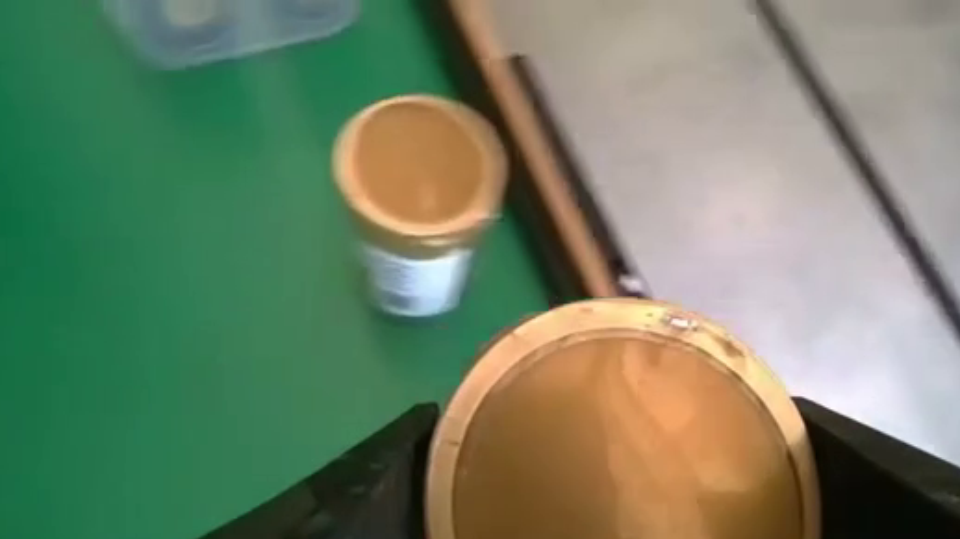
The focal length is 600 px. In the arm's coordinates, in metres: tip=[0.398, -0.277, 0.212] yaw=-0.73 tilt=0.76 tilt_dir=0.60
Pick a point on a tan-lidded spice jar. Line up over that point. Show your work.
Tan-lidded spice jar: pixel (621, 489)
Where the gripper would land: (604, 430)
Error right in the image ~ -0.003 m
Error up in the image ~ -0.012 m
Image right, in the arm's axes = (cos(yaw), sin(yaw)) = (cos(-0.73), sin(-0.73)) = (0.745, -0.667)
Image up, in the arm's axes = (-sin(yaw), cos(yaw)) = (0.667, 0.745)
Move = error right * image right + error up * image up = -0.003 * (0.745, -0.667) + (-0.012) * (0.667, 0.745) = (-0.010, -0.007) m
Goal = tip + move = (0.398, -0.277) + (-0.010, -0.007) = (0.388, -0.284) m
Length of the move = sqrt((-0.010)**2 + (-0.007)**2) = 0.012 m
Lined up to begin with (within 0.02 m)? 0.012 < 0.02, so yes
